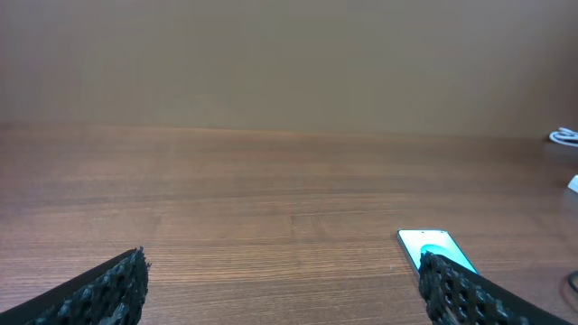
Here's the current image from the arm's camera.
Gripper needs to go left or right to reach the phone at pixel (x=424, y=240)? Right.
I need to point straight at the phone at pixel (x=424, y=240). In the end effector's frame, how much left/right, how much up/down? Move 0.167 m right and 0.171 m down.
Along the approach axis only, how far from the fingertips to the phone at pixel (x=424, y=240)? I'd say 0.210 m.
